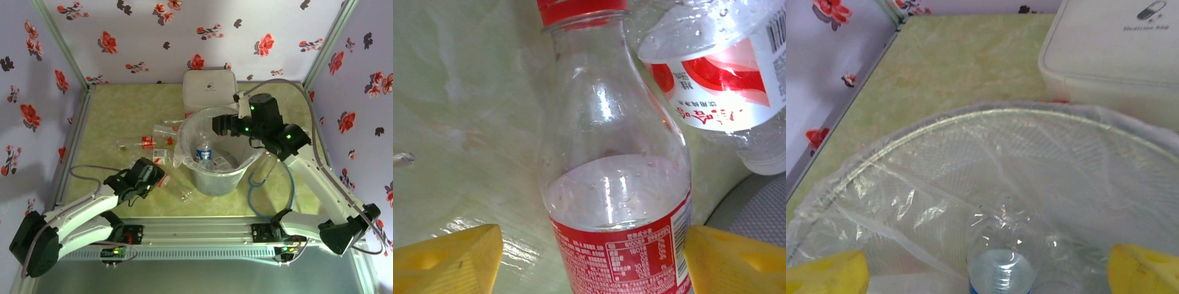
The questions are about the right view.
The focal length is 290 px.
Guess how far the spot at x=1102, y=40 is from the lens. Answer in millimetres. Leave out the unit.
=> 391
Let me know the depth of the blue-labelled bottle located at x=1003, y=282. Answer in millimetres. Leave out the unit.
=> 241
Report the depth value at the spot at x=1093, y=261. Answer in millimetres. Leave out the unit.
=> 302
Camera-to-spot at x=895, y=80 range in millimetres? Leave out the unit.
=> 689
What depth would a depth sensor at the camera report for the spot at x=1098, y=122 in millimetres? Leave out the unit.
=> 150
Could you estimate how far the spot at x=1017, y=140 is from the camera in millimetres? Leave out the unit.
=> 178
